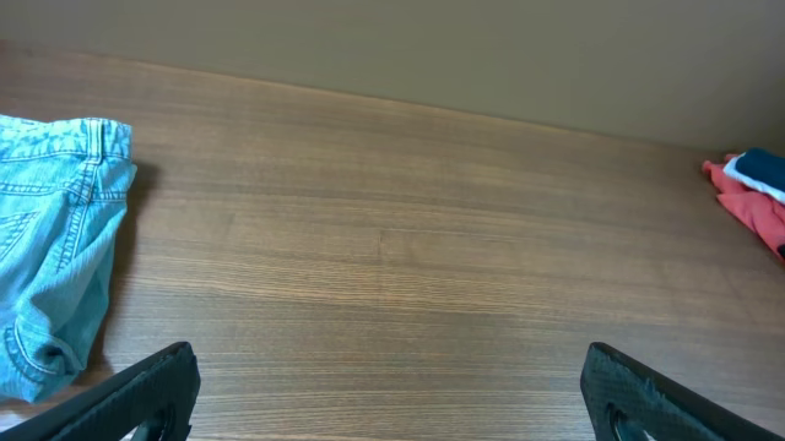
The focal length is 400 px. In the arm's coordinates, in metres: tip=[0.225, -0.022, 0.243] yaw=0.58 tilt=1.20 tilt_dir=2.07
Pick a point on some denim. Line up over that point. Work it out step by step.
Denim: at (66, 167)
Going straight down, the gripper lands: below the picture
Gap right in the picture ≈ -0.268 m
Gap up in the picture ≈ 0.240 m
Picture right, in the arm's axes = (cos(yaw), sin(yaw)) = (cos(0.58), sin(0.58)) = (0.836, 0.548)
Picture up, in the arm's axes = (-sin(yaw), cos(yaw)) = (-0.548, 0.836)
Move = gap right · picture right + gap up · picture up = -0.268 · (0.836, 0.548) + 0.240 · (-0.548, 0.836) = (-0.356, 0.054) m
Goal = tip + move = (0.225, -0.022) + (-0.356, 0.054) = (-0.131, 0.032) m
Length of the move = √((-0.356)² + 0.054²) = 0.360 m
Lined up already (within 0.02 m)? 0.360 ≥ 0.02, so no
